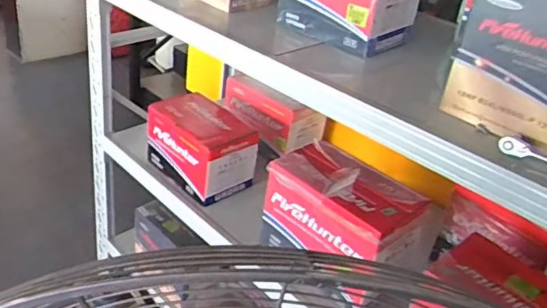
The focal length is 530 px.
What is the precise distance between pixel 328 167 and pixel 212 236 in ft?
1.258

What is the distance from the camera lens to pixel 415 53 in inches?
46.10

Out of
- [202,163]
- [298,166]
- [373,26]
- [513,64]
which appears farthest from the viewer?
[202,163]

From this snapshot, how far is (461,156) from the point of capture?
829 mm

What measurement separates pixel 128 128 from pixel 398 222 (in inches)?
36.12

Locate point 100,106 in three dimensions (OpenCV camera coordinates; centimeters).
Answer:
(-54.0, -14.8, 160.3)

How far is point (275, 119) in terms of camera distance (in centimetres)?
157.5

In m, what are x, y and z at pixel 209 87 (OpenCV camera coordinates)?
(-0.253, -0.260, 2.041)

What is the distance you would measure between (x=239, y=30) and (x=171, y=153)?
404 mm

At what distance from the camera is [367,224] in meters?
1.080

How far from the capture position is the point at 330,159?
125.9cm

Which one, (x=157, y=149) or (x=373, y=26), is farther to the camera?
(x=157, y=149)

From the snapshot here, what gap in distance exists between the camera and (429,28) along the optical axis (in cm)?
126.4

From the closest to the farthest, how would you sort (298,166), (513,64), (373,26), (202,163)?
1. (513,64)
2. (373,26)
3. (298,166)
4. (202,163)

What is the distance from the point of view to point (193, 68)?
205.7cm

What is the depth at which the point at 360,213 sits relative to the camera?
110.2cm

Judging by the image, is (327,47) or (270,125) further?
(270,125)

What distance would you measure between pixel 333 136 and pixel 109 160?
718mm

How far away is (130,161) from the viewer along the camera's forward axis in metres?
1.589

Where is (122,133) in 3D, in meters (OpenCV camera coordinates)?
(-0.481, -0.065, 1.645)

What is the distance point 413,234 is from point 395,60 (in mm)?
368

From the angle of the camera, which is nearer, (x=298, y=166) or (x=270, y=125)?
(x=298, y=166)

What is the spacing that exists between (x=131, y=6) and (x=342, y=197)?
2.286 ft
